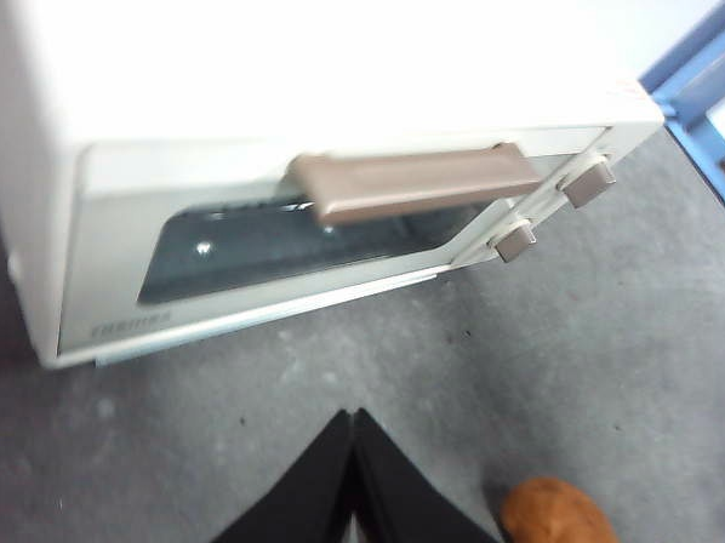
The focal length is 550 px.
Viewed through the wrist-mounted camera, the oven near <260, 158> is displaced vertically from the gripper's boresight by 4.6 cm up.
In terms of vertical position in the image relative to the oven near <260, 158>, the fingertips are further down.
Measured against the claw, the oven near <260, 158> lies left.
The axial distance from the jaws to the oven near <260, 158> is 10.2 cm.
